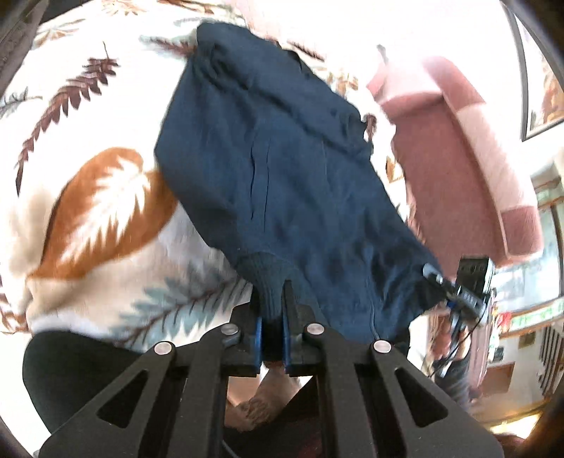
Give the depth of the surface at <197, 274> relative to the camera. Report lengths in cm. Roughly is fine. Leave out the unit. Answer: 20
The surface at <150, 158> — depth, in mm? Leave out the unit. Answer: 185
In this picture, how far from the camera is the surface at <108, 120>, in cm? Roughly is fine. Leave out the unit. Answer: 16
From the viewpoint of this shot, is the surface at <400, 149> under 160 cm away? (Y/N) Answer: Y.
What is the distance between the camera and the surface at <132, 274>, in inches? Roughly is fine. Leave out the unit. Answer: 6
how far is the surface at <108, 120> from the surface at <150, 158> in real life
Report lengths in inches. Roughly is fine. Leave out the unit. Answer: 3
